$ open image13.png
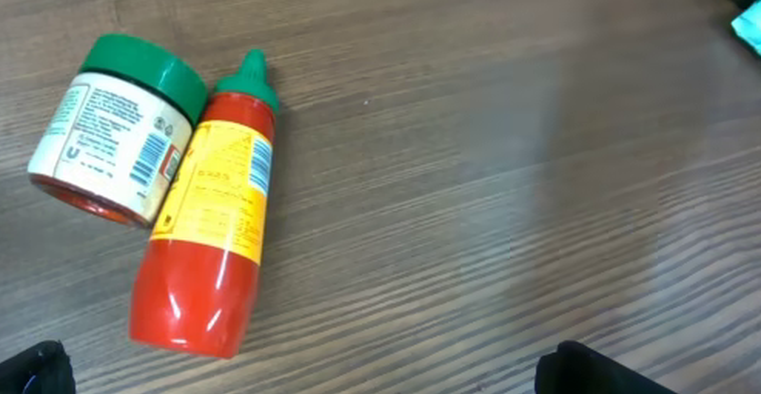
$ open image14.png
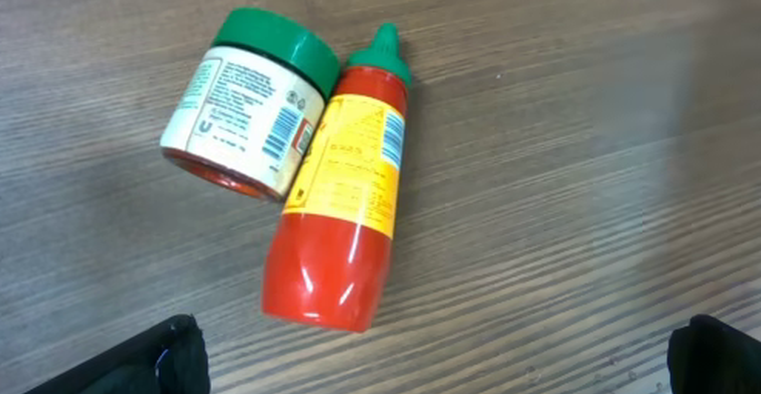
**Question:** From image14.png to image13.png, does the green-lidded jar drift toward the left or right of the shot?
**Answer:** left

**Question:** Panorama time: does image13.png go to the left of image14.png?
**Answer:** no

